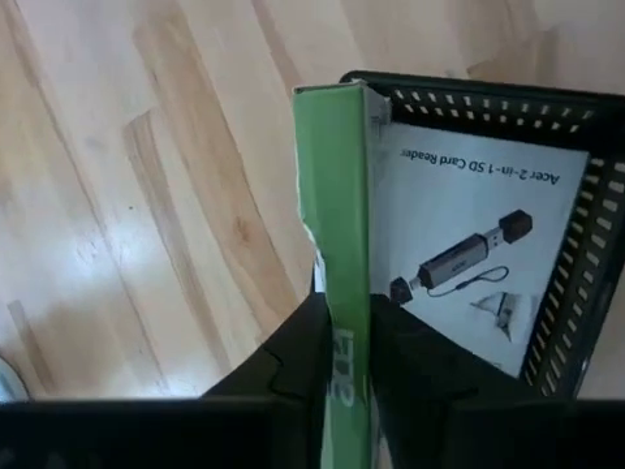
The black basket at (619,248) is at a depth of 14 centimeters.
Looking at the spot at (51,218) and the spot at (245,339), the camera sits closer to the spot at (245,339).
The 3D distance between the black basket at (619,248) and the spot at (337,228) comes to 12 centimeters.
From the viewpoint of this photo, the spot at (608,326) is 20 centimeters away.
The image puts the spot at (108,159) at a depth of 30 centimeters.
